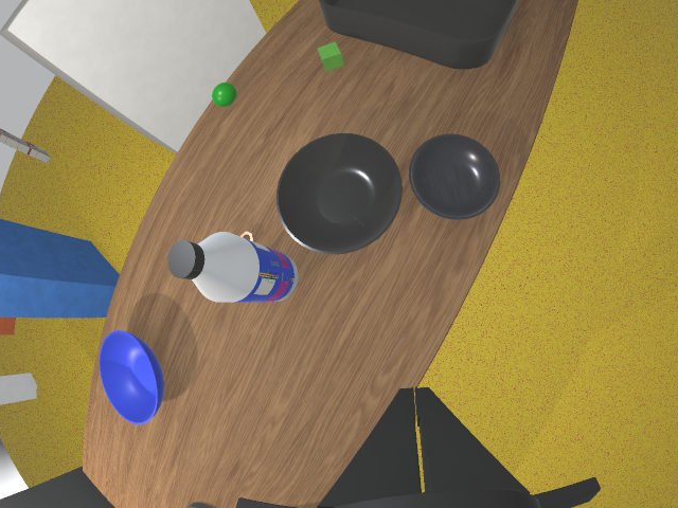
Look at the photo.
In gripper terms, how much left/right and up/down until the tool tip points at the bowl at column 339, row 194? Shift it 0.073 m to the left and 0.023 m up.
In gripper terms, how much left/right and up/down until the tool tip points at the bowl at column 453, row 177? Shift it 0.079 m to the right and 0.046 m up.
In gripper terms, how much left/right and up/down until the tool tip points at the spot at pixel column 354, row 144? Shift it 0.052 m to the left and 0.088 m up.
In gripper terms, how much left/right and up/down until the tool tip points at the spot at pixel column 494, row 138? Shift it 0.144 m to the right and 0.102 m up.
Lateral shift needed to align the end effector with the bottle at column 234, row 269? Best guess: 0.142 m to the left.
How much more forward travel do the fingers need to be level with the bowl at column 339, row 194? Approx. 0.314 m.
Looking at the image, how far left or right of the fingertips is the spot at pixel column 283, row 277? Just about 0.129 m to the left.
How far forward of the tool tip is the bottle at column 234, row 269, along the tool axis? 0.134 m.
